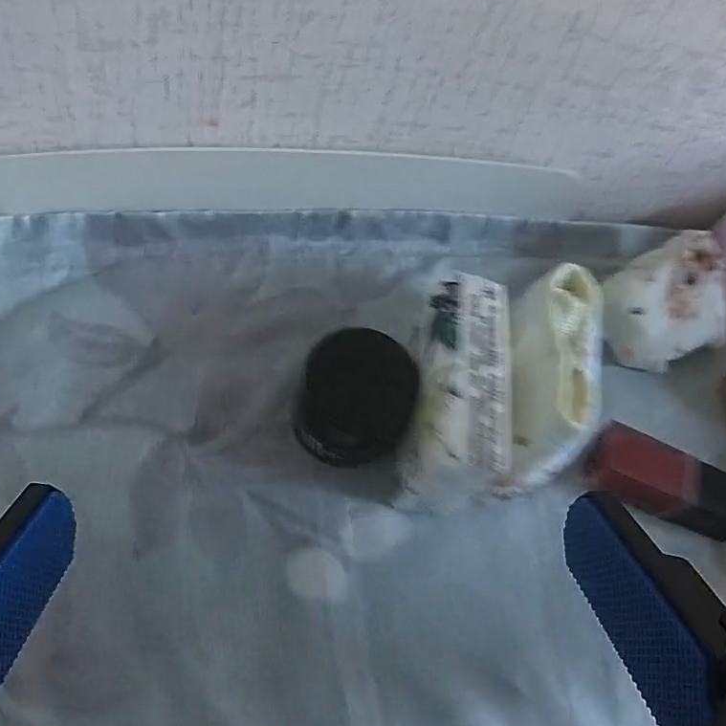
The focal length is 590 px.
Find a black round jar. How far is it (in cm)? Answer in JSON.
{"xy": [356, 396], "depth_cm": 18.7}
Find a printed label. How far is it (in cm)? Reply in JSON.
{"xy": [481, 375], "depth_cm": 17.4}
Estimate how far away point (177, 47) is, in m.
0.171
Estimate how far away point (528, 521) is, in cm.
20.4
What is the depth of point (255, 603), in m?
0.176
